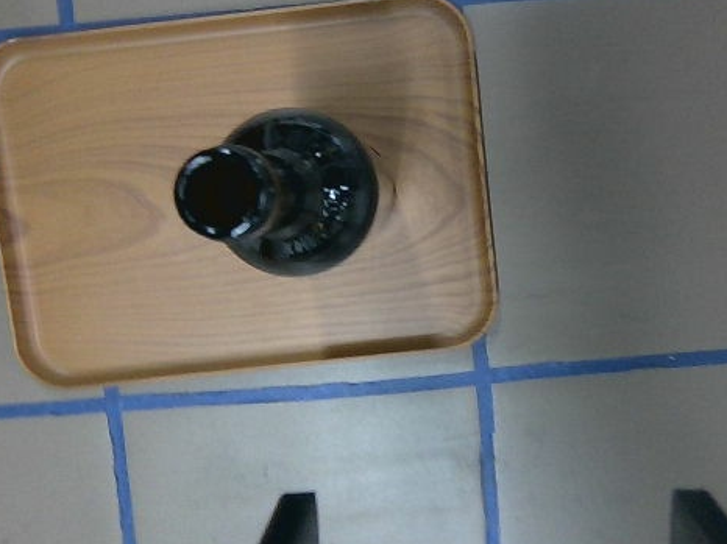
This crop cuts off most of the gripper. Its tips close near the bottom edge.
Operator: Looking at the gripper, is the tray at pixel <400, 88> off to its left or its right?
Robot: Left.
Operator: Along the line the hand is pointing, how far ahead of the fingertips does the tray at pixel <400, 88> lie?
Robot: 30.5 centimeters.
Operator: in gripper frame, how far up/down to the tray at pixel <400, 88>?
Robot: 13.4 centimeters up.
